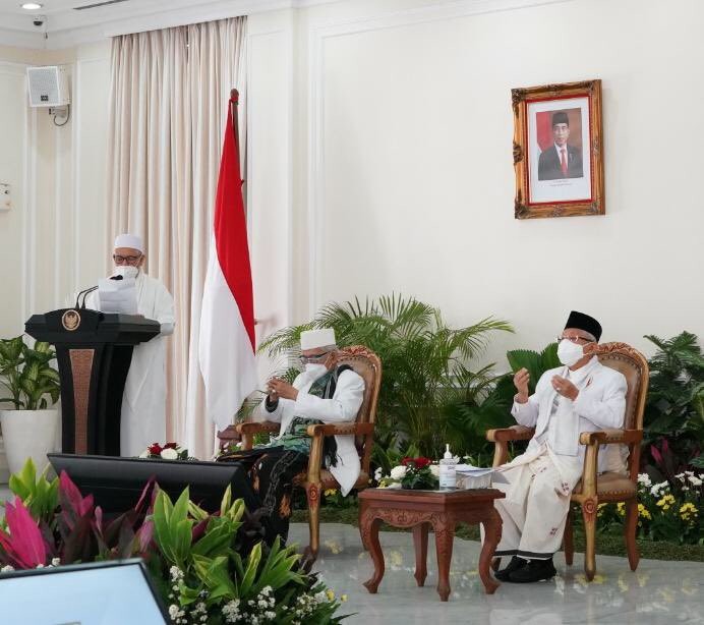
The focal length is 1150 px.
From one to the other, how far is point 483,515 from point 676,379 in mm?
2228

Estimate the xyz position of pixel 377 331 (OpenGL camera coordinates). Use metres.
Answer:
(0.17, -0.12, -7.59)

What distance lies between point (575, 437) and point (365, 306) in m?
2.79

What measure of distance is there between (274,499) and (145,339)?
4.29 feet

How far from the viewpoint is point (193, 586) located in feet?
6.79

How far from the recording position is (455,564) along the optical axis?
591 centimetres

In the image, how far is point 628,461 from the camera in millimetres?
5832

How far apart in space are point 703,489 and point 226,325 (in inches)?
133

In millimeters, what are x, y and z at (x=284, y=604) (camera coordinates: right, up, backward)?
(-130, -562, -2211)

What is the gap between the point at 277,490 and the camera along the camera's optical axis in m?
5.82

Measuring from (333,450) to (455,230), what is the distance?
7.48 ft

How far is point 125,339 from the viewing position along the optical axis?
6.26 metres

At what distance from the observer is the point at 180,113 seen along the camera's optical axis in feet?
29.6

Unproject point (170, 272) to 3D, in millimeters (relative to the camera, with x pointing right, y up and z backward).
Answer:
(-1429, 316, -9023)

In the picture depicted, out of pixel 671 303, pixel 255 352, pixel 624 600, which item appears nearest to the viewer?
pixel 624 600

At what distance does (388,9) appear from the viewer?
26.9 ft

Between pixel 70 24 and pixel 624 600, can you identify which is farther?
pixel 70 24

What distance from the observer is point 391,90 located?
818 cm

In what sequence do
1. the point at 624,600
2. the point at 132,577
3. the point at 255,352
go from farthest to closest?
the point at 255,352, the point at 624,600, the point at 132,577

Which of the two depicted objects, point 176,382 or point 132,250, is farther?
point 176,382

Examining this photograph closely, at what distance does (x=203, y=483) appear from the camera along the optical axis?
2.37m

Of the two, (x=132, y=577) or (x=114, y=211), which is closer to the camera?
(x=132, y=577)

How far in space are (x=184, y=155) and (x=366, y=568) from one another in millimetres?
4319
